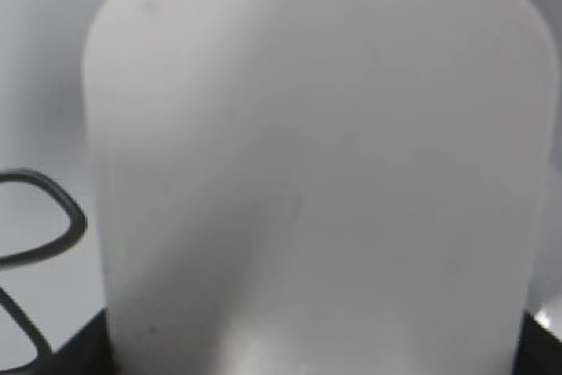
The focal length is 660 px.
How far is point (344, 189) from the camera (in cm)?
9.2
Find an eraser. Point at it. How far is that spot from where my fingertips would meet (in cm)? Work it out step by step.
Where the fingertips would meet: at (308, 342), depth ≈ 12.1 cm
Eraser: at (318, 215), depth ≈ 9.3 cm
Ahead = object depth − fingertip depth = 9.3 − 12.1 = -2.8 cm
Right of the fingertips ≈ 0.2 cm
Down from the fingertips ≈ -2.4 cm
Straight-line distance = √(ahead² + right² + down²) = √((-2.8)² + 0.2² + (-2.4)²) = 3.7 cm
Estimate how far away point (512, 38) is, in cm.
8.6
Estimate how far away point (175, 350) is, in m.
0.102
